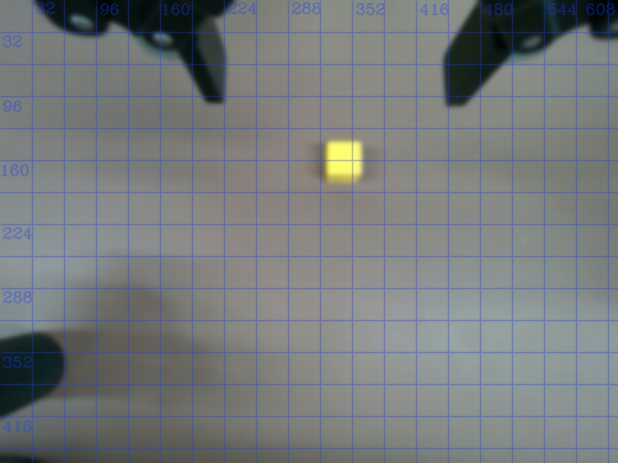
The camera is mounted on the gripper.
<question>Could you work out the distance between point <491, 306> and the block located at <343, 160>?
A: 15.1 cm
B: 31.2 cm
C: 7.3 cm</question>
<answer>B</answer>
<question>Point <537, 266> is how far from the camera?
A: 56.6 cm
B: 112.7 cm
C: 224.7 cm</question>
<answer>A</answer>
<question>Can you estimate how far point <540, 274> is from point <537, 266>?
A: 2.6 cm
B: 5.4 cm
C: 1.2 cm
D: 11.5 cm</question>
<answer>C</answer>
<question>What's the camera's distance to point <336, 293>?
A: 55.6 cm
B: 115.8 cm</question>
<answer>A</answer>
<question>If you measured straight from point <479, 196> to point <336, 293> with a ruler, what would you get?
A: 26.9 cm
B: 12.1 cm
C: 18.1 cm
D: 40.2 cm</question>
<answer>A</answer>
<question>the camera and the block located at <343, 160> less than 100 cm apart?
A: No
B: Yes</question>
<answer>B</answer>
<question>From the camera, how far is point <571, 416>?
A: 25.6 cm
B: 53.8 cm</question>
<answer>B</answer>
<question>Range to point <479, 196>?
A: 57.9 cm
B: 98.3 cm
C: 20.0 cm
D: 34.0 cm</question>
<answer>A</answer>
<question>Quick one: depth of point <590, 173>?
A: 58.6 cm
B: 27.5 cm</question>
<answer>A</answer>
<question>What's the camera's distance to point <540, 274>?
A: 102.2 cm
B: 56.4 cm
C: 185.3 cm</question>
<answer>B</answer>
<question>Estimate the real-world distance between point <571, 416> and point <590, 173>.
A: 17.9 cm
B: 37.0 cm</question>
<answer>B</answer>
